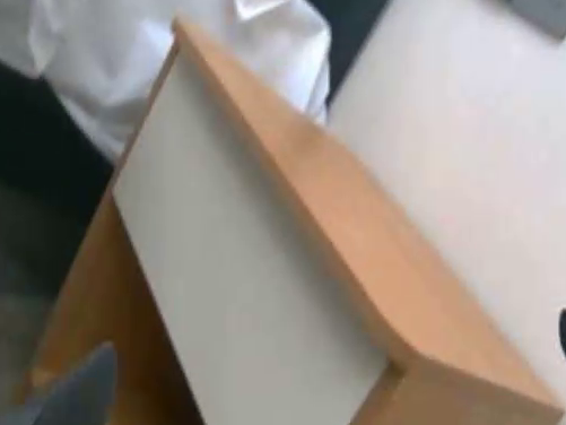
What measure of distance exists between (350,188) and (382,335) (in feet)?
0.896

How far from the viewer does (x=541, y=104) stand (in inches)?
26.19

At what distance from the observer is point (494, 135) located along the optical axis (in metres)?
0.698

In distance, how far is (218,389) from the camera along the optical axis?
446 mm

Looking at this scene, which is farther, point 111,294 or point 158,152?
point 111,294

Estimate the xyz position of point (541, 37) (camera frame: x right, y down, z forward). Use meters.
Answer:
(0.319, -0.160, 0.686)

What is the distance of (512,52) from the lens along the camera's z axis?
0.707 m

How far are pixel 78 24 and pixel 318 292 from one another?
0.374 m

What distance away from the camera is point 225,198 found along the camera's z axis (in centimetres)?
48.7

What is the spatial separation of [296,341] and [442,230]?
1.237 ft

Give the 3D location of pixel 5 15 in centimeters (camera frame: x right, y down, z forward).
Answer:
(-25.0, -13.2, 51.4)

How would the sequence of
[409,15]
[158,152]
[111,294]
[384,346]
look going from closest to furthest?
[384,346], [158,152], [111,294], [409,15]

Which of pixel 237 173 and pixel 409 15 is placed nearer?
pixel 237 173

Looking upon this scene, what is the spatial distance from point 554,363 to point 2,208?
722mm

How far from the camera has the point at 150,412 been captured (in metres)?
0.759

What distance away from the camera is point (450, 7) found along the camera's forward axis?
0.788m

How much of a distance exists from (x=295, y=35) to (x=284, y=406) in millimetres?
505

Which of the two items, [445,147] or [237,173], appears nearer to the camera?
[237,173]

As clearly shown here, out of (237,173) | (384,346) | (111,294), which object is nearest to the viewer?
(384,346)

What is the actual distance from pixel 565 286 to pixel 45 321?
0.735 m

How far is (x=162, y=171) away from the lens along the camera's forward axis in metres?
0.566

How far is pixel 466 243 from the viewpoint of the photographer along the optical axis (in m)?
0.689

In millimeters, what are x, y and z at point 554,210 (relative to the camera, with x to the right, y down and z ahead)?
(312, -1, 625)
